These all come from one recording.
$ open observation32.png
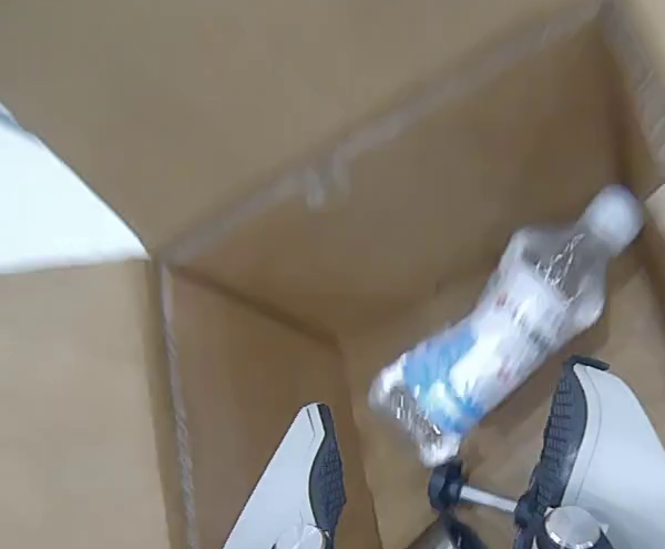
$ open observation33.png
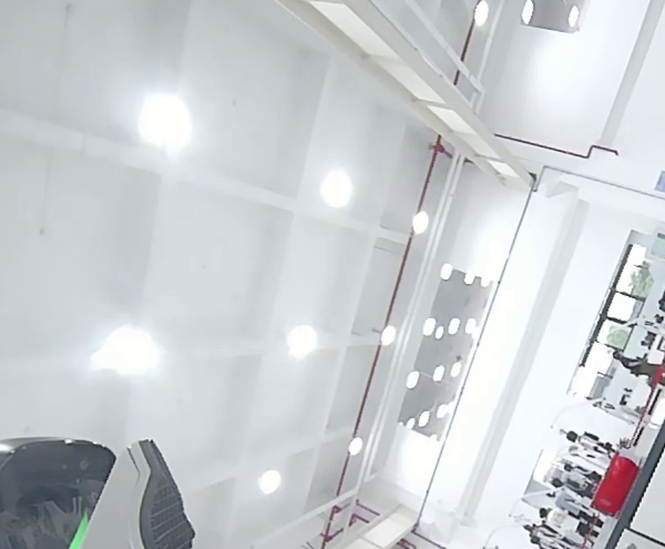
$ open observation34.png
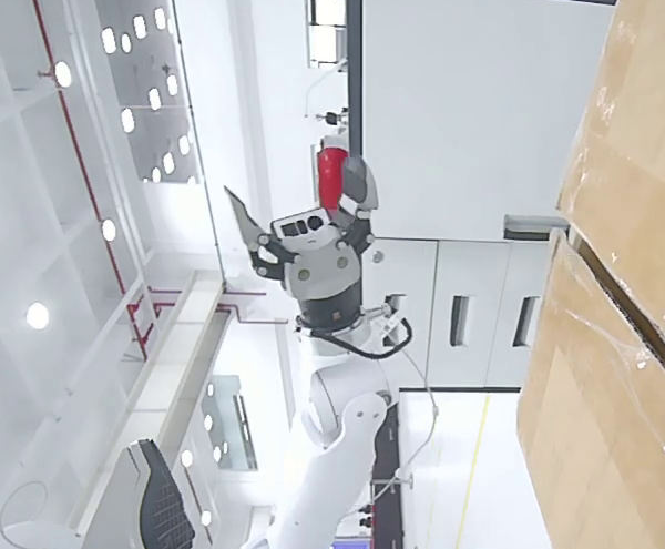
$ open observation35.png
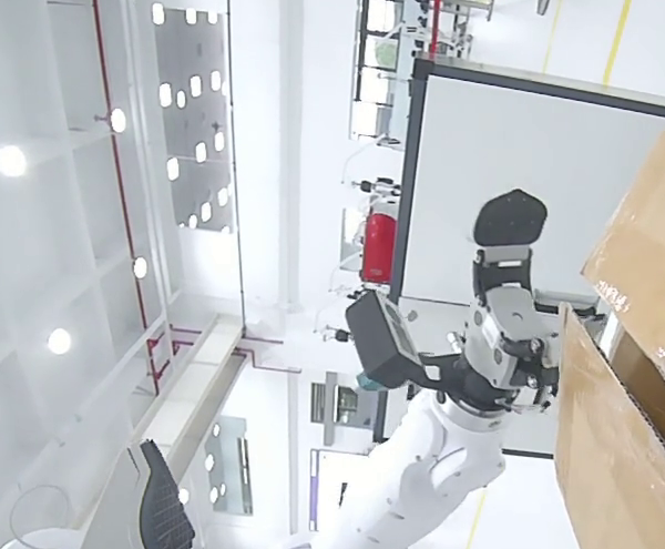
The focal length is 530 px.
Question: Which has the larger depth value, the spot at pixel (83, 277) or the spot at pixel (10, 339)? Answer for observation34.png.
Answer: The spot at pixel (83, 277).

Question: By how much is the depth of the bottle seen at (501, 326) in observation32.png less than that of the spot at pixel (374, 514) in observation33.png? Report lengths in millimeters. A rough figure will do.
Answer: 6749 millimeters.

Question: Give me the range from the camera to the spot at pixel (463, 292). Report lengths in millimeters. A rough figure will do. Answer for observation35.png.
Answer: 920 millimeters.

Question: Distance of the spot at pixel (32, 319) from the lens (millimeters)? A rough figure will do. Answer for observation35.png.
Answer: 5070 millimeters.

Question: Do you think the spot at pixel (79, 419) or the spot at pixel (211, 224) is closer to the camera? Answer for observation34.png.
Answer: The spot at pixel (79, 419).

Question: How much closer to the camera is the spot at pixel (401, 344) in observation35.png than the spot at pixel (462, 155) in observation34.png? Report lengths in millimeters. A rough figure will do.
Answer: 456 millimeters.

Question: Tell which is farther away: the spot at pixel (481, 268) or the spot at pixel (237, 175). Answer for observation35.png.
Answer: The spot at pixel (237, 175).

